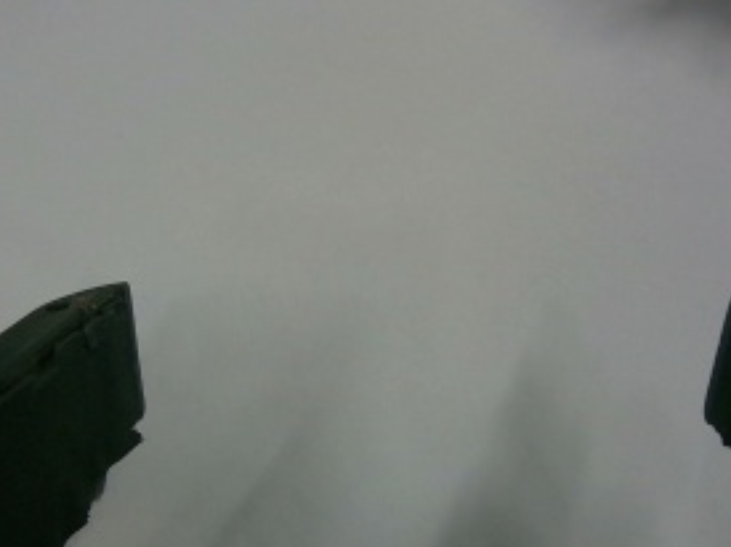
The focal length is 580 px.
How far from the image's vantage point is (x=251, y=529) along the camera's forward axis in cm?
11.9

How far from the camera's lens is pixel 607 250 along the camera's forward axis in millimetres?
182

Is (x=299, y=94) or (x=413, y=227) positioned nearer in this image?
(x=413, y=227)

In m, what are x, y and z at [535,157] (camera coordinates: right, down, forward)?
(0.061, -0.041, 0.206)

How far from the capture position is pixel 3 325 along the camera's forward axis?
139 millimetres

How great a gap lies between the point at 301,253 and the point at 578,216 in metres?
0.09

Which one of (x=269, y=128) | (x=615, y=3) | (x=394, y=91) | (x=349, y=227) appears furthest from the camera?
(x=615, y=3)

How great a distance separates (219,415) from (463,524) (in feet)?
0.20

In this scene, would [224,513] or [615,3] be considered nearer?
[224,513]

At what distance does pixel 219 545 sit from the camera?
0.381 feet

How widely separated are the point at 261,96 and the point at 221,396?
117 mm

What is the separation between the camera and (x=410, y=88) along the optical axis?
0.728 ft

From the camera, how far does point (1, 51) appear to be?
0.20 meters

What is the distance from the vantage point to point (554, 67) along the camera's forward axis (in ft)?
0.80

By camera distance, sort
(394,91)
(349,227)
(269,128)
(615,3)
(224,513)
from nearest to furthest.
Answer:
(224,513)
(349,227)
(269,128)
(394,91)
(615,3)

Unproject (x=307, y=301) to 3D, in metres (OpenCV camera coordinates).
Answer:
(-0.016, 0.008, 0.156)

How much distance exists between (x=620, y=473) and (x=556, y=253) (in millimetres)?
69

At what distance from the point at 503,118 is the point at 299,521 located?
0.530 ft

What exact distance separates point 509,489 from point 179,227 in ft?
0.37

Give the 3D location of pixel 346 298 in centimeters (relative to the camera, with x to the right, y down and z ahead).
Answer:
(-0.5, 0.7, 15.8)

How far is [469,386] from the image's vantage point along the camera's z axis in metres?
0.15

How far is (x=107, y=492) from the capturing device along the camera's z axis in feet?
0.39

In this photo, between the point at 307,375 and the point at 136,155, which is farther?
the point at 136,155
